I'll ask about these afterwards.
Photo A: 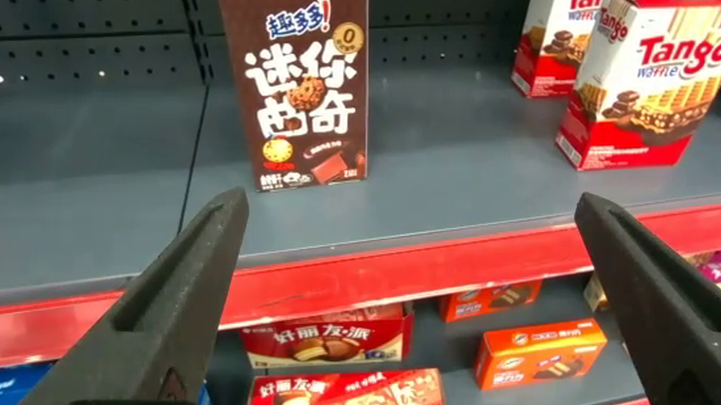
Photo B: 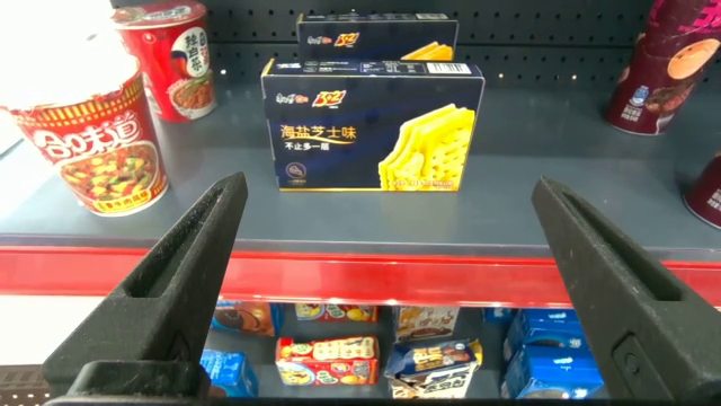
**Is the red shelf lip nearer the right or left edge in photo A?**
Left.

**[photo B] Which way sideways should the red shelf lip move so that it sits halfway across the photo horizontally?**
Right.

